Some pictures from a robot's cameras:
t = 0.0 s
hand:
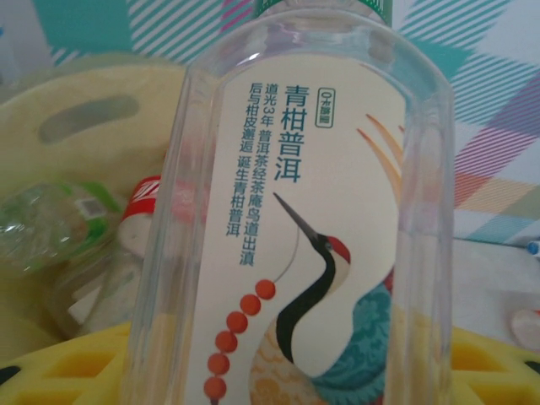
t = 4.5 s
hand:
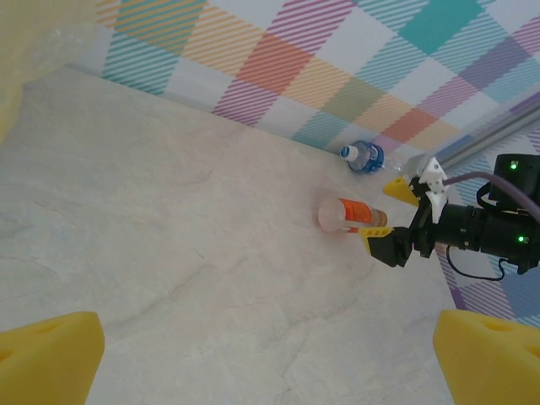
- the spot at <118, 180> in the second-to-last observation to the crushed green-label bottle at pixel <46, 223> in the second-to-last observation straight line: 119 mm
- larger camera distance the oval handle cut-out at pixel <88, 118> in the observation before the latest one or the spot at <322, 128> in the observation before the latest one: the oval handle cut-out at pixel <88, 118> in the observation before the latest one
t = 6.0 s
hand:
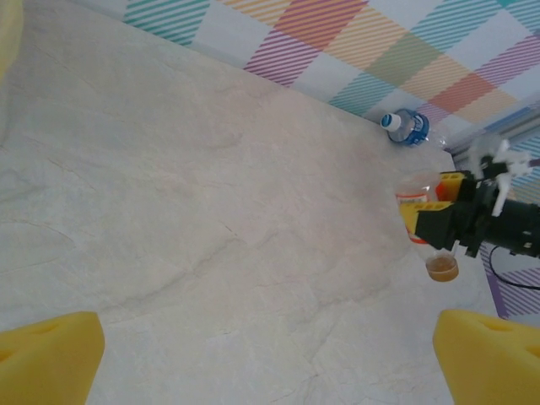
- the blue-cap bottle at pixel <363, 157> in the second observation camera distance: 688 mm
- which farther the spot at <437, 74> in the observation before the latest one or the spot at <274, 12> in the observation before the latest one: the spot at <437, 74> in the observation before the latest one
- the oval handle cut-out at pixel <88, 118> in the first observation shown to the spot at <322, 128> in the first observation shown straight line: 286 mm
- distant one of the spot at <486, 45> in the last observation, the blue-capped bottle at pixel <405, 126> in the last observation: the blue-capped bottle at pixel <405, 126> in the last observation
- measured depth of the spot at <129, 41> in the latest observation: 406 mm
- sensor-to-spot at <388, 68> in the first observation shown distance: 66 mm
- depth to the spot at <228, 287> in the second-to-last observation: 430 mm
